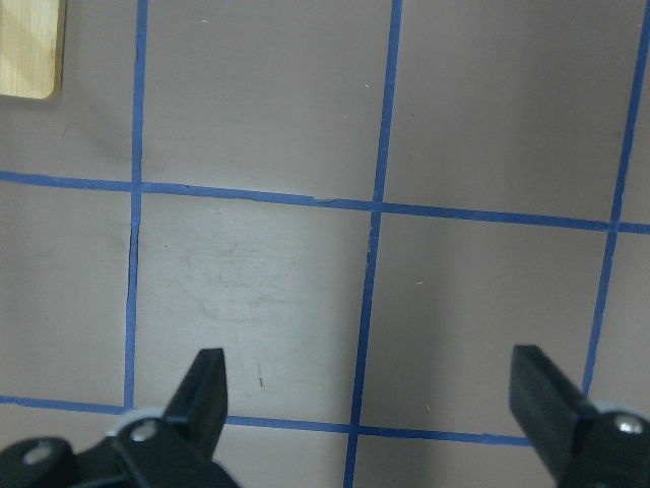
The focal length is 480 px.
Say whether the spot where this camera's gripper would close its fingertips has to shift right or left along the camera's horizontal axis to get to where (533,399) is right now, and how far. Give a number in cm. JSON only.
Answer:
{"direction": "right", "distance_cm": 4.2}

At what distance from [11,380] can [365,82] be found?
0.474 m

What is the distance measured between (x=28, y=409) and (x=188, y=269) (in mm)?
230

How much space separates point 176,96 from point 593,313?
1.549 feet

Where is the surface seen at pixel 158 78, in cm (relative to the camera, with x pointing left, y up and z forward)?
(16.7, 15.7, 45.5)

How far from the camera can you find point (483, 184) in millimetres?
470

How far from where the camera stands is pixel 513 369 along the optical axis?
0.466ft

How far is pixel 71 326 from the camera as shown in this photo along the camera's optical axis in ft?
1.598

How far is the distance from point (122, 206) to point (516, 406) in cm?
43.1

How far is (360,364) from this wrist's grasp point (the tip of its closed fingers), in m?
0.347

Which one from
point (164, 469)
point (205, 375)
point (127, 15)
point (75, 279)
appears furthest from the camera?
point (75, 279)

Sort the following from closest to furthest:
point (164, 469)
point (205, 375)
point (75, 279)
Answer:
point (164, 469)
point (205, 375)
point (75, 279)

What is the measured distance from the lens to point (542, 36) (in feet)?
1.480

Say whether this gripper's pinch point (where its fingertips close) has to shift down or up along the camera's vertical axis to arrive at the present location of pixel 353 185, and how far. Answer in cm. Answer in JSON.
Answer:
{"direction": "up", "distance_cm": 9.5}

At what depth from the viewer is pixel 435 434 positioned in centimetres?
50.5

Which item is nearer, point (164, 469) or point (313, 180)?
point (164, 469)

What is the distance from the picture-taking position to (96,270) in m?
0.479

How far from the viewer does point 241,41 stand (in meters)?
0.451

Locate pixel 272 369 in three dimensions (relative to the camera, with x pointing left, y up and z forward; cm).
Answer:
(6.3, -13.2, 49.4)

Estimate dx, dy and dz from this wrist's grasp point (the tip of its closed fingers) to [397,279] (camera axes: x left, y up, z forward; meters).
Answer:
(-0.054, 0.001, 0.323)

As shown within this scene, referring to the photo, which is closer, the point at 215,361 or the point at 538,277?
the point at 215,361

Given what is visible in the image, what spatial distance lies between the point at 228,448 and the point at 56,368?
198mm

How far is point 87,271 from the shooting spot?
479mm

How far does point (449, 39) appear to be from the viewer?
0.451 meters

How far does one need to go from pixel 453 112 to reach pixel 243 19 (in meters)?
0.219

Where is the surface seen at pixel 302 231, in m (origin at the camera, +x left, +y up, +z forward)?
(0.031, 0.011, 0.475)

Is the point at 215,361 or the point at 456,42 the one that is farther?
the point at 456,42
